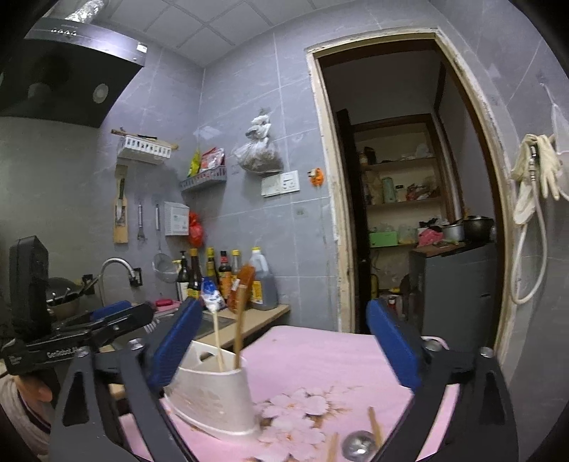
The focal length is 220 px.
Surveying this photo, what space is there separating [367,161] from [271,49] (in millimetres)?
1370

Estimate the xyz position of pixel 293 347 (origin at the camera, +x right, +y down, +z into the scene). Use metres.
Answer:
(0.028, 0.267, 0.486)

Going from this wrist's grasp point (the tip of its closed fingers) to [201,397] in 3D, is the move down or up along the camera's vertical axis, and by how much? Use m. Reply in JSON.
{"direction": "down", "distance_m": 0.162}

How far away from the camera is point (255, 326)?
0.671m

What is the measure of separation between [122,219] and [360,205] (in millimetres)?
1464

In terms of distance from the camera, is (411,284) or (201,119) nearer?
(201,119)

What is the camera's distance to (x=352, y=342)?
1.523ft

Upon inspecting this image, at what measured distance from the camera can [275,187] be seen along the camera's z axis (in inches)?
35.45

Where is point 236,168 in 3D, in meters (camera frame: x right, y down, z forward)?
(-0.221, -0.335, 1.010)

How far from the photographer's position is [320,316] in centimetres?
82.7

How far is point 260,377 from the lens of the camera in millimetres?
369

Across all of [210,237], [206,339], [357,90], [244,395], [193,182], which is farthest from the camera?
[357,90]

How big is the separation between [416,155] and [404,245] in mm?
849

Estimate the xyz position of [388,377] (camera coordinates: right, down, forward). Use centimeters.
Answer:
(19.5, 25.8, 30.5)

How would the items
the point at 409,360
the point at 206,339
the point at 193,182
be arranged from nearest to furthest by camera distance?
the point at 409,360, the point at 206,339, the point at 193,182

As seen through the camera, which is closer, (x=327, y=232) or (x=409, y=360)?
(x=409, y=360)

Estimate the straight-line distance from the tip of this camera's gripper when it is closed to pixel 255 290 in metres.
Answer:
0.740

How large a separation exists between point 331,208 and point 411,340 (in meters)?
0.757

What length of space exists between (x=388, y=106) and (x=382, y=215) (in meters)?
1.102

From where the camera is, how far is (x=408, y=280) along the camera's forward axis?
1433 millimetres

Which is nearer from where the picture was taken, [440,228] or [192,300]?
[192,300]

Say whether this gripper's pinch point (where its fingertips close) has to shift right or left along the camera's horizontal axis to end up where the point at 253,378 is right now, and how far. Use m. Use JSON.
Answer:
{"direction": "left", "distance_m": 0.058}

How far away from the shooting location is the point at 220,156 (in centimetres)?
101.5

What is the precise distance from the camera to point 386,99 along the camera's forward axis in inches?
65.12

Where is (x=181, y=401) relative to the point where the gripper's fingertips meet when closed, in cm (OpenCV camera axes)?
(-14.4, 19.6, 9.1)

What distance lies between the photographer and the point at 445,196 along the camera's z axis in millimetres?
1507

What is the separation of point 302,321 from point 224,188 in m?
0.726
